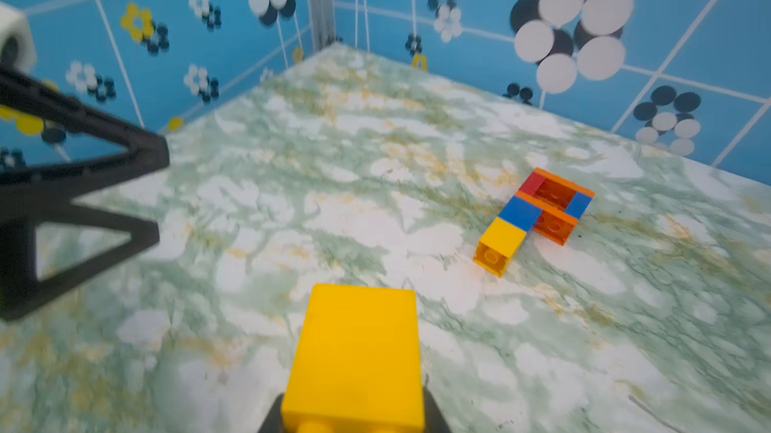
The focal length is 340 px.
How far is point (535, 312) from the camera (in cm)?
31.7
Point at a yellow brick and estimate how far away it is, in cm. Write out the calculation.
Position in the image: (354, 399)
Endpoints: (286, 390), (423, 400)
Span in the image = sqrt((423 - 286)^2 + (400 - 390)^2) = 137 px
Real span: about 3.1 cm
Depth = focal length * real span / span in the image = 340 * 3.1 / 137 = 7.7 cm
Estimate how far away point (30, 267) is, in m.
0.177
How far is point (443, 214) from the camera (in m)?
0.403
